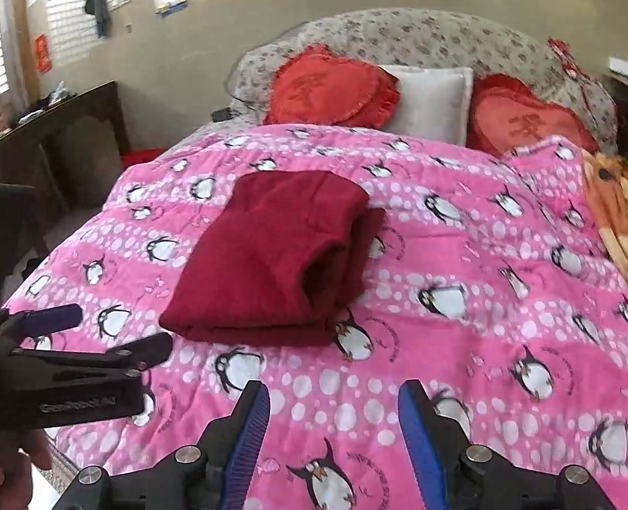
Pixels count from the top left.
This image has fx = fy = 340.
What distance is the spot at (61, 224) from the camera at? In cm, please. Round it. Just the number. 196
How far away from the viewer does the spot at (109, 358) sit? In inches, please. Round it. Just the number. 5
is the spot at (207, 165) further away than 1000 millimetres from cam No
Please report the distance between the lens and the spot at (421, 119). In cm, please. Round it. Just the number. 86
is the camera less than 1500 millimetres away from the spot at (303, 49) Yes
